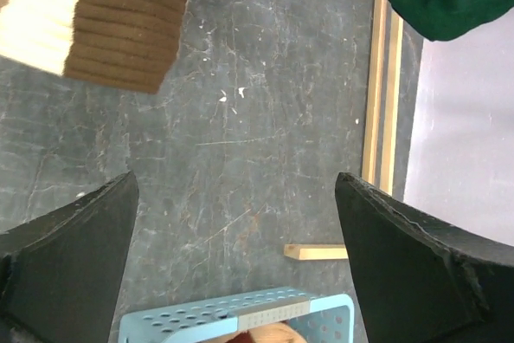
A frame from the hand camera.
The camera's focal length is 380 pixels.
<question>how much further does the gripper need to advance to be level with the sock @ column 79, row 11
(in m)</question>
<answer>Still 0.068 m.</answer>
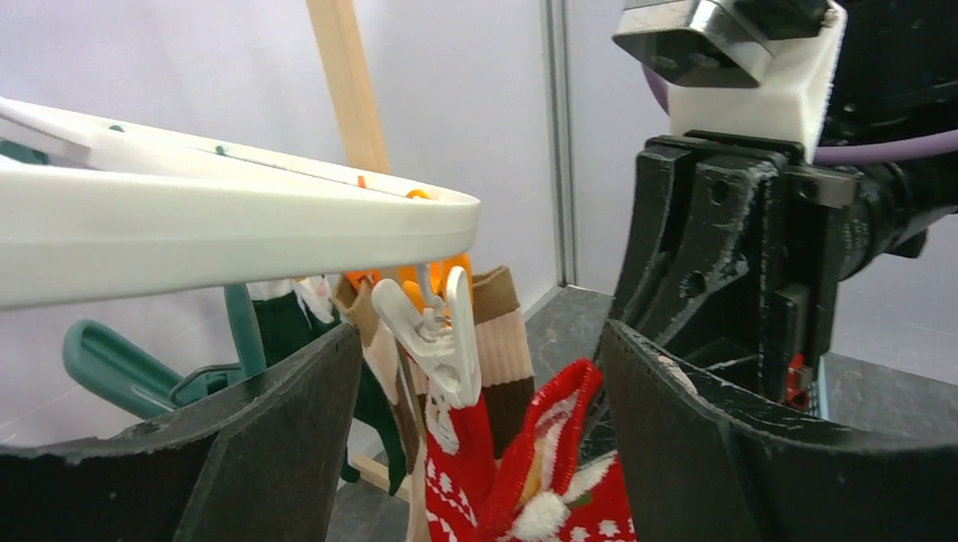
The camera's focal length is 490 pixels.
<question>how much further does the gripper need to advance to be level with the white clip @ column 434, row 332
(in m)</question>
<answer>Still 0.007 m.</answer>
